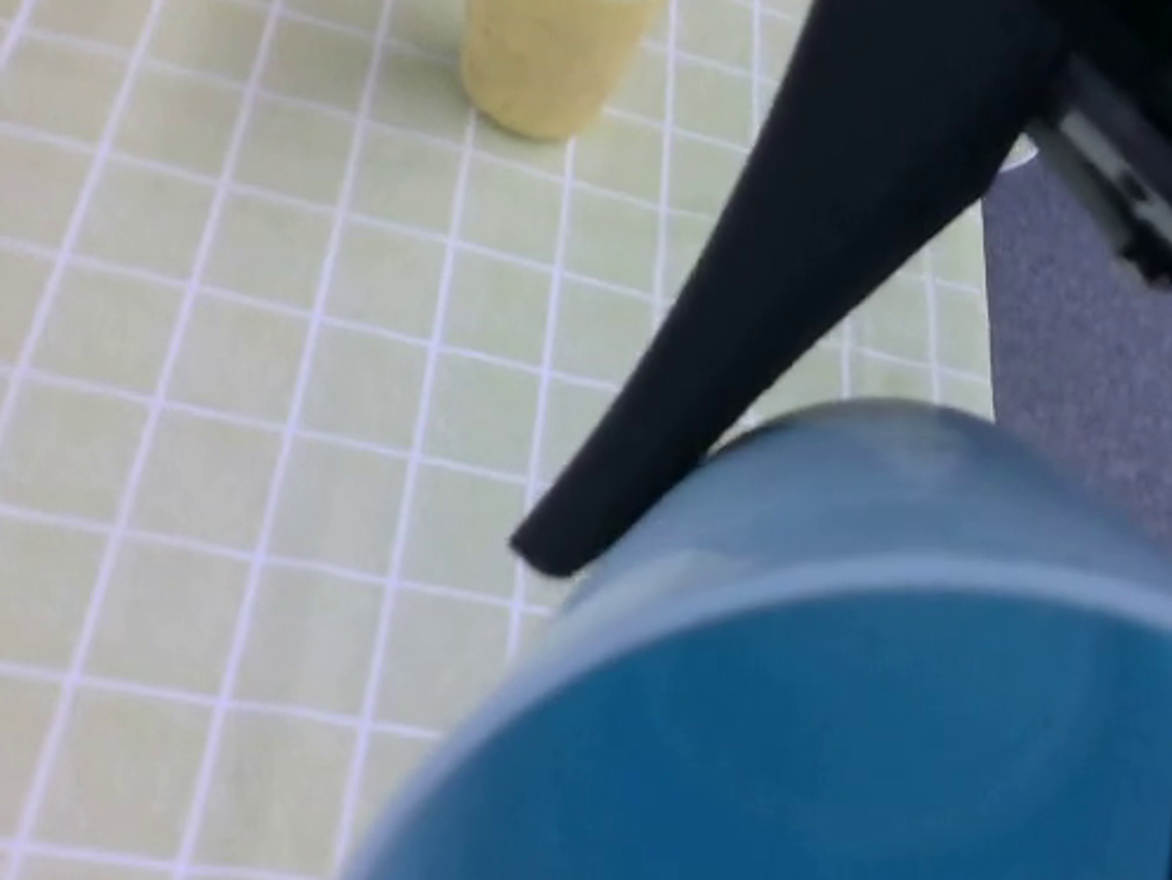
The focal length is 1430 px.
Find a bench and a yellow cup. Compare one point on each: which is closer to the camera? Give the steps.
Bench: at (213, 371), depth ≈ 49.5 cm
Yellow cup: at (557, 41), depth ≈ 56.8 cm
Depths: 49.5 < 56.8
Answer: bench
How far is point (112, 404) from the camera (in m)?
0.474
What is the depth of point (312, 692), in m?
0.440
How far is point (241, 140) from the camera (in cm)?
56.2
